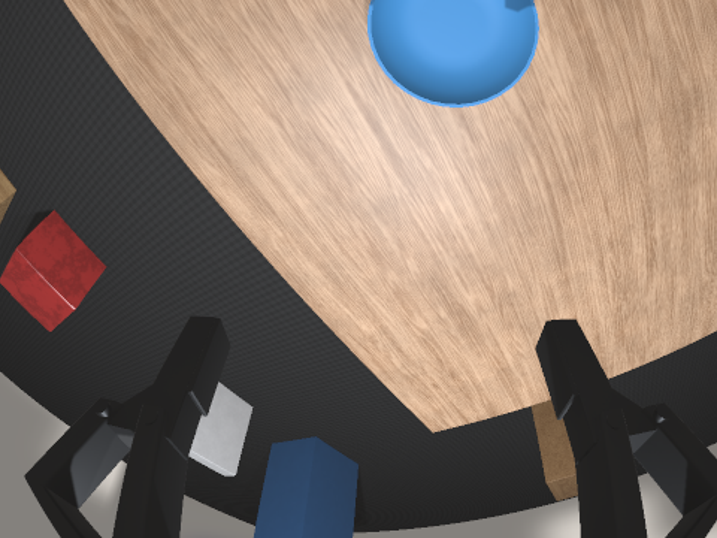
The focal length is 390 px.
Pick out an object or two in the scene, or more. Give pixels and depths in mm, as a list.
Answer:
- bowl [453,47]: 293 mm

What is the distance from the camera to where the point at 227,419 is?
1.932 metres

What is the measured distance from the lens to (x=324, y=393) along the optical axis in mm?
1961

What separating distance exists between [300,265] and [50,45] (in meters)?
1.318

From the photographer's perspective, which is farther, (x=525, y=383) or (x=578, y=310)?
(x=525, y=383)

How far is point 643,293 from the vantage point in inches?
17.93

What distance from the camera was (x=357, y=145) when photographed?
0.368 m

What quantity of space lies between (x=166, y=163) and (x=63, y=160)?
510mm

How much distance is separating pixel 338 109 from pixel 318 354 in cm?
150.9

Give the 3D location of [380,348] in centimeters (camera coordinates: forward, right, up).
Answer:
(56.4, 3.2, -11.8)

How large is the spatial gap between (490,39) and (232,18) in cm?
23.3

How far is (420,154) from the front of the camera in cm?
36.8

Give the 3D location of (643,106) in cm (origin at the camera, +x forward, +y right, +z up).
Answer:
(29.8, 29.1, 16.8)

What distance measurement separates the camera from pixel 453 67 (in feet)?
1.002

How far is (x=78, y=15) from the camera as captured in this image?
0.277m

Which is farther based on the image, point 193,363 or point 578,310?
point 578,310

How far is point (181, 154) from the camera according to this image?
15.17 inches

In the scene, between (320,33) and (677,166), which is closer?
(320,33)
